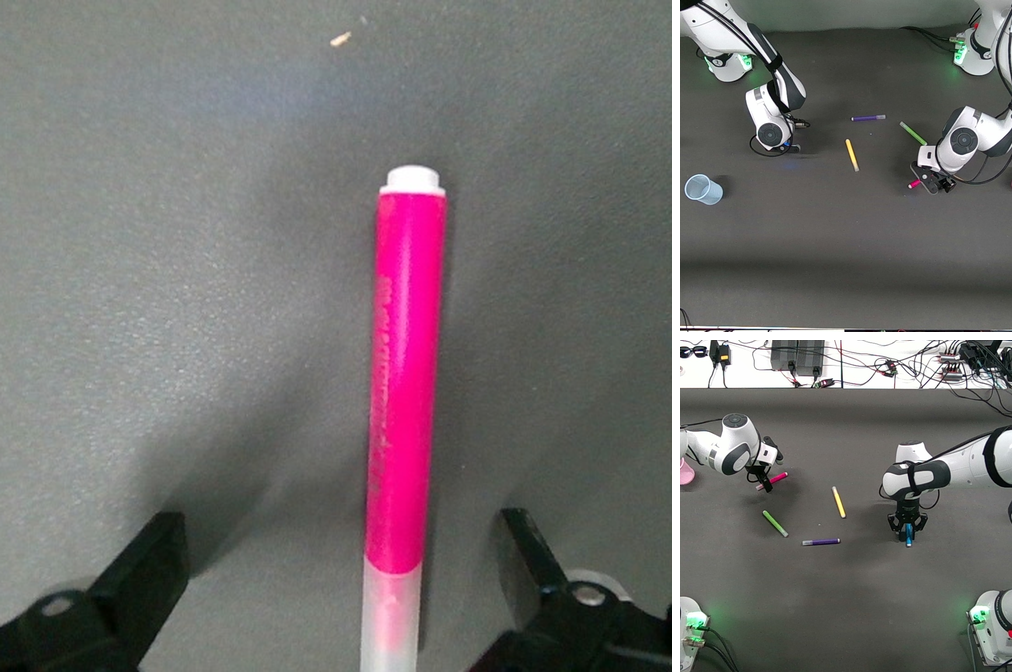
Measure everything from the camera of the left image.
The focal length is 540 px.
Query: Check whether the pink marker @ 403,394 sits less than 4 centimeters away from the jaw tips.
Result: No.
